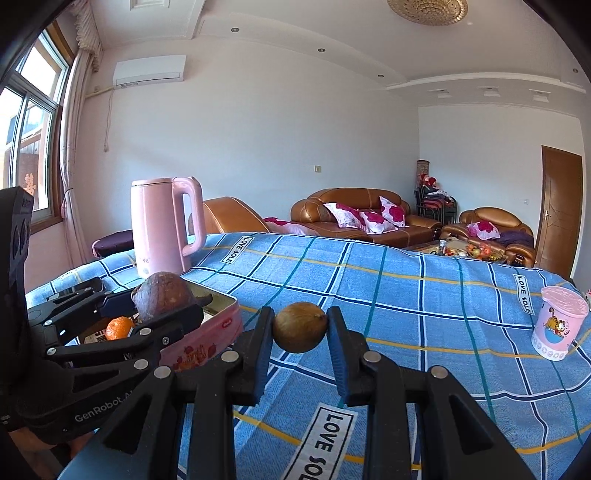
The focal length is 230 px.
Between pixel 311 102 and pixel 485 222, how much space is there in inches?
116.65

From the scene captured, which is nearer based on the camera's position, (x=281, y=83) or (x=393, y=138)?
(x=281, y=83)

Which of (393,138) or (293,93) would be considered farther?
(393,138)

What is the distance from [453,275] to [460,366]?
0.20m

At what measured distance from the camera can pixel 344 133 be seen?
9.328 ft

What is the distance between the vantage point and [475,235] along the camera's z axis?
2389mm

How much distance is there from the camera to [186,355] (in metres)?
0.20

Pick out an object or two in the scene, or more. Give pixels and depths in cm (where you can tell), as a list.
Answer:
- small brown kiwi-like fruit [300, 327]: 10.3 cm
- pink cartoon cup [560, 323]
- box [207, 342]: 22.1 cm

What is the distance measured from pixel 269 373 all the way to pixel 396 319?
19.2cm

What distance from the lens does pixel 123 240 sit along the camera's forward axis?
1.47 m

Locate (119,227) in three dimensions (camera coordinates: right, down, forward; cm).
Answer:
(-181.5, -27.2, 177.0)

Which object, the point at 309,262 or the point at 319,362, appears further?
the point at 309,262

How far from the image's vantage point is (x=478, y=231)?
2.38m

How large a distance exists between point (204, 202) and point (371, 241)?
162.7cm

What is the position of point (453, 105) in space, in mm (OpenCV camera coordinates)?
(2932, -2825, 2835)

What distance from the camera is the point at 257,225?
4.071ft

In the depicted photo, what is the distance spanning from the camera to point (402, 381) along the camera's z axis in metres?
0.06

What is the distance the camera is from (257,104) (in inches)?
85.20
